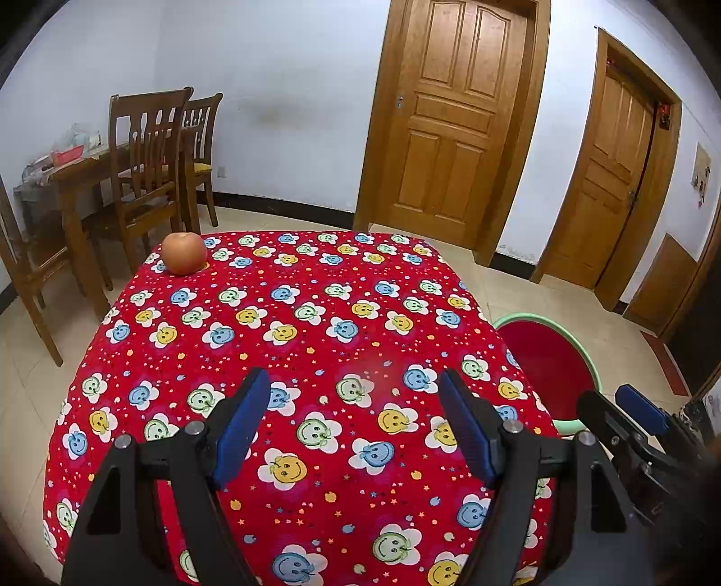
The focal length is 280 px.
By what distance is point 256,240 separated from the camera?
471 millimetres

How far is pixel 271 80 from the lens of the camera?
1342mm

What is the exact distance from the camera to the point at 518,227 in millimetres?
1555

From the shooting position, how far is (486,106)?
133.0 centimetres

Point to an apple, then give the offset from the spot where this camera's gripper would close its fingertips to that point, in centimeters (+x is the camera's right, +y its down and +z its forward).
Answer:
(184, 254), offset (-25.5, -10.0, 21.7)

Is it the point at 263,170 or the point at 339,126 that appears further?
the point at 263,170

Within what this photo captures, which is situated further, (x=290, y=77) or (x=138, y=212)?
(x=290, y=77)

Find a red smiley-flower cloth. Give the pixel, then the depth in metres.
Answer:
[316, 343], 0.299 metres

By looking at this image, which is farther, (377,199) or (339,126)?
(377,199)

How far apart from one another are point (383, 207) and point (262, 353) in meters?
1.828

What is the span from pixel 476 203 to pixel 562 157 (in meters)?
0.732

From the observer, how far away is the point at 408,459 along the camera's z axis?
8.04 inches

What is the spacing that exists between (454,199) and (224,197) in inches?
68.86

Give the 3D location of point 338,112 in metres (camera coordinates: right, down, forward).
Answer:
(-0.115, -1.142, 1.426)

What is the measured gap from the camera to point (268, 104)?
145.6 centimetres

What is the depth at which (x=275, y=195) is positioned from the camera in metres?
1.859

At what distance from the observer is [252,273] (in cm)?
38.8

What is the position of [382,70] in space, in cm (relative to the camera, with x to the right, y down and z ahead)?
(14.9, -132.6, 120.2)

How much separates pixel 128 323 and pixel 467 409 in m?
0.378
